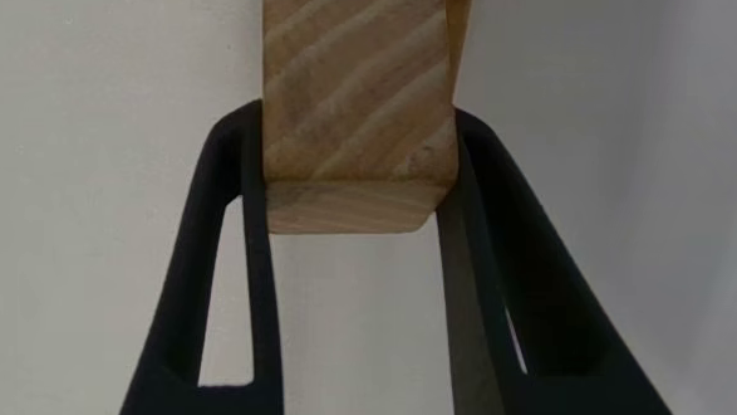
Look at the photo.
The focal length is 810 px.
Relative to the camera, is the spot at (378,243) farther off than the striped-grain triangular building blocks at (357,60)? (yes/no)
yes
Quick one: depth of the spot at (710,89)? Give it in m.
0.176 m or so.
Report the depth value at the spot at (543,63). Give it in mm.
That's 174 mm.
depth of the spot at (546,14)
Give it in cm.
Roughly 16.8 cm.
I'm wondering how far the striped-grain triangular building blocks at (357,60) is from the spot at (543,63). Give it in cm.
~7.5 cm
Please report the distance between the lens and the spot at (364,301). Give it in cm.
Approximately 20.7 cm.
